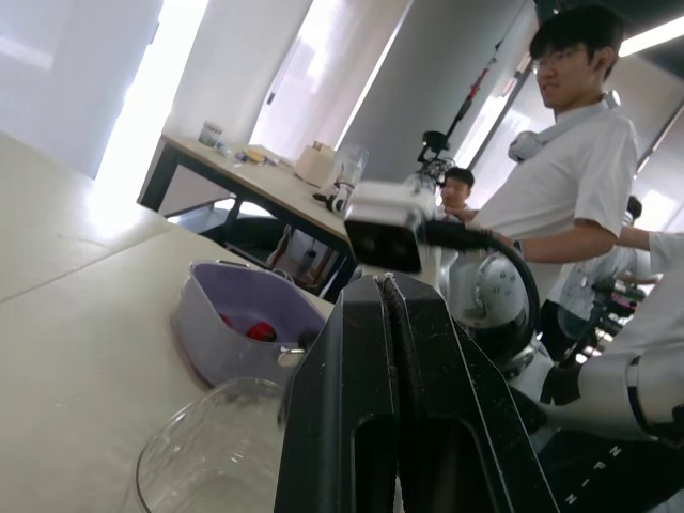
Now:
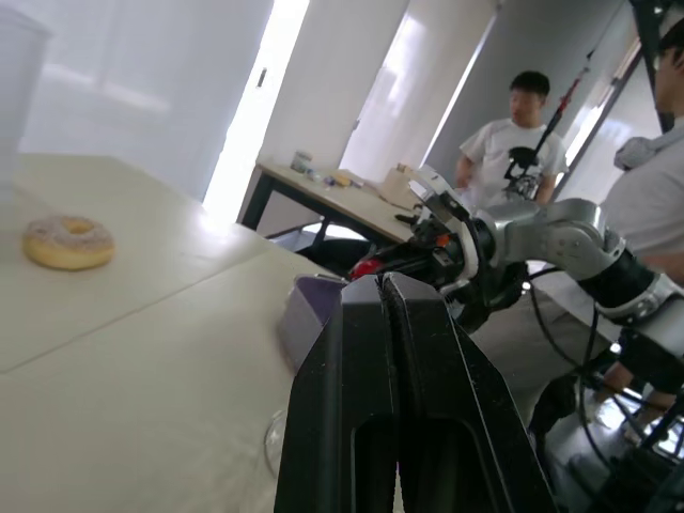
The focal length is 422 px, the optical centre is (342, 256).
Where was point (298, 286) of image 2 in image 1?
[195, 275]
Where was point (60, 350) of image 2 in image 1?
out of view
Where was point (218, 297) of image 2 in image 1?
[103, 286]
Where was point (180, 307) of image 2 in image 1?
[53, 299]
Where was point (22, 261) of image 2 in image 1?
out of view
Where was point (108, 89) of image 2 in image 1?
out of view
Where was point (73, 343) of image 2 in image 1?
out of view
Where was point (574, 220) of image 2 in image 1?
moved
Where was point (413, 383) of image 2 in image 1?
on the gripper
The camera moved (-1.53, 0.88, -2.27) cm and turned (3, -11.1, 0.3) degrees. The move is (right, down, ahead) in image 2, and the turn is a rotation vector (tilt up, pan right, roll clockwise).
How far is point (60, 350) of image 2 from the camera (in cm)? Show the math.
In image 1: out of view, so can't triangulate
Depth by eye ≈ 33.7 cm
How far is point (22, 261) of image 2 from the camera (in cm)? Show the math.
In image 1: out of view, so can't triangulate
Depth by eye ≈ 41.7 cm
